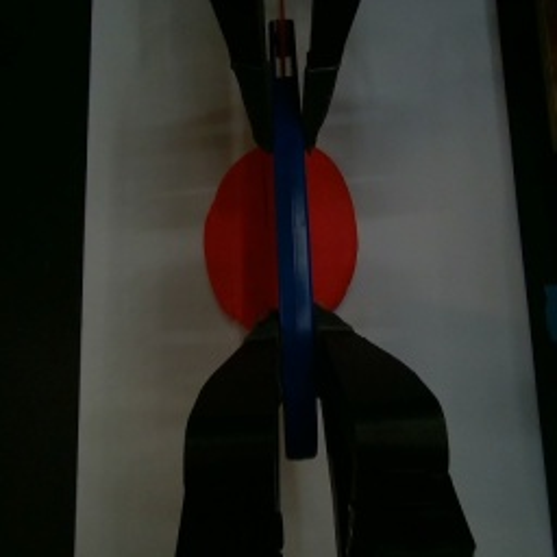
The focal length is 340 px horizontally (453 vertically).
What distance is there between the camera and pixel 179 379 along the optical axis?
0.206 m

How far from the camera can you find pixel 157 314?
0.701ft

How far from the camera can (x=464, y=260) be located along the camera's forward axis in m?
0.201

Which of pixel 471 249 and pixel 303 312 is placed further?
pixel 471 249

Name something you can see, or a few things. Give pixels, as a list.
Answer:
- cutter [290,240]
- dough [240,240]

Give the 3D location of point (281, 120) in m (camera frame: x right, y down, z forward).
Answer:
(0.000, -0.044, 0.128)

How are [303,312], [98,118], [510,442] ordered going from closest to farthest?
1. [303,312]
2. [510,442]
3. [98,118]

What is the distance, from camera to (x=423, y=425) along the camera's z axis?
7.3 cm

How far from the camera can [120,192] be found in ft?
0.751

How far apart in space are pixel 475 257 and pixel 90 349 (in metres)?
0.239

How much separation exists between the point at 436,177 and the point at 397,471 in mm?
173

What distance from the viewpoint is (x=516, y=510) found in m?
0.180

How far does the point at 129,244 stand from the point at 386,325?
16.6 centimetres

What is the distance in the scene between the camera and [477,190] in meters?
0.206

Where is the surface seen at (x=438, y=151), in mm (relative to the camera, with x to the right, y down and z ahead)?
(99, -59, 212)

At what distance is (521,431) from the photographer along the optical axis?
0.606 feet

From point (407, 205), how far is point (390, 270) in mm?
33
